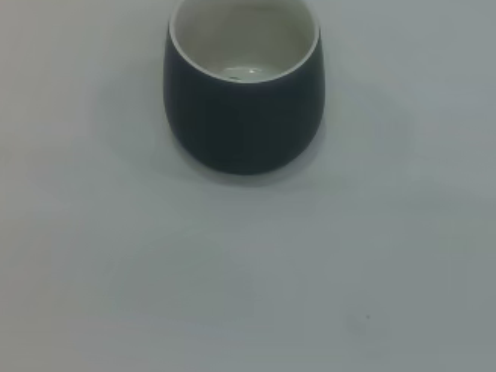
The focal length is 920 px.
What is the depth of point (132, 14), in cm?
59.6
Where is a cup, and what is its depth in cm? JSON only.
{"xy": [242, 58], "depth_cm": 57.6}
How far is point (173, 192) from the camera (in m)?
0.531
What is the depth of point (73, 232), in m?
0.515
